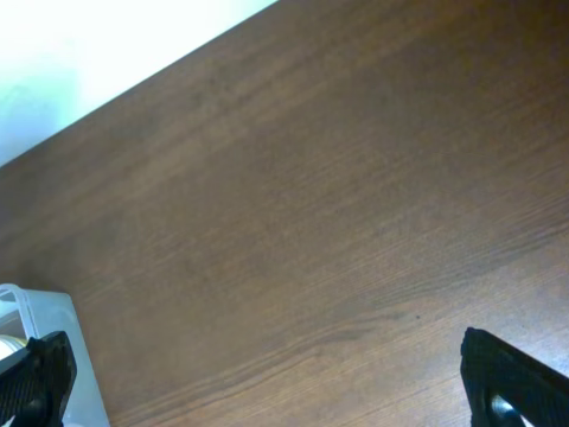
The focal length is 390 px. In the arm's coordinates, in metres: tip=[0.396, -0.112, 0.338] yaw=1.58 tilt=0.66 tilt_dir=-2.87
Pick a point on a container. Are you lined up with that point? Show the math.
Container: pixel (20, 304)
Going straight down, the gripper lands at: (321, 307)
Offset right in the picture ≈ -0.305 m
Offset up in the picture ≈ 0.002 m
Picture right, in the arm's axes = (cos(yaw), sin(yaw)) = (cos(1.58), sin(1.58)) = (-0.009, 1.000)
Picture up, in the arm's axes = (-sin(yaw), cos(yaw)) = (-1.000, -0.009)
Move = offset right × picture right + offset up × picture up = -0.305 × (-0.009, 1.000) + 0.002 × (-1.000, -0.009) = (0.001, -0.305) m
Goal = tip + move = (0.396, -0.112) + (0.001, -0.305) = (0.397, -0.417) m
Length of the move = √(0.001² + (-0.305)²) = 0.305 m
Lined up (within 0.02 m)? 0.305 ≥ 0.02, so no
